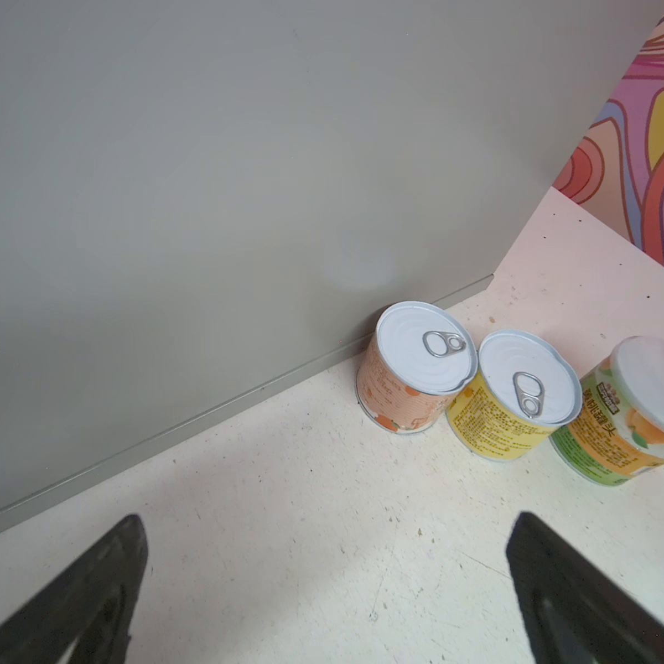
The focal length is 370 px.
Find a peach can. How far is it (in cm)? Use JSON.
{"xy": [421, 361], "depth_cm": 25.8}
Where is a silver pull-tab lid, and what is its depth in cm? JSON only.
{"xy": [532, 402], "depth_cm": 25.4}
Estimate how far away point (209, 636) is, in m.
0.198
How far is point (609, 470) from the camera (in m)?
0.277
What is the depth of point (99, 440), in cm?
20.5
